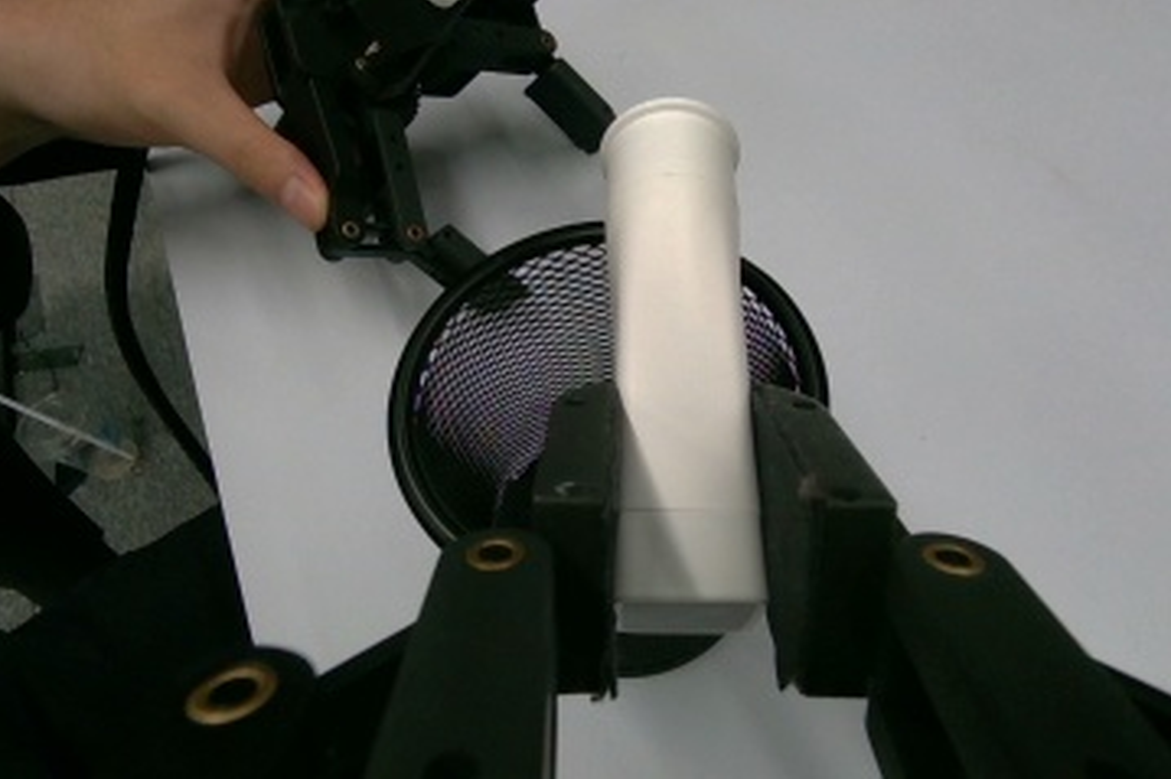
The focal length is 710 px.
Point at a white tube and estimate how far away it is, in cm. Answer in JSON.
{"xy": [693, 585], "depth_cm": 8.9}
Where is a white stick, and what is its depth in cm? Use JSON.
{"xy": [92, 441], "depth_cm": 107.8}
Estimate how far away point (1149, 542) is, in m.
0.219
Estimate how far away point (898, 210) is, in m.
0.294
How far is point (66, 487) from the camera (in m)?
1.107
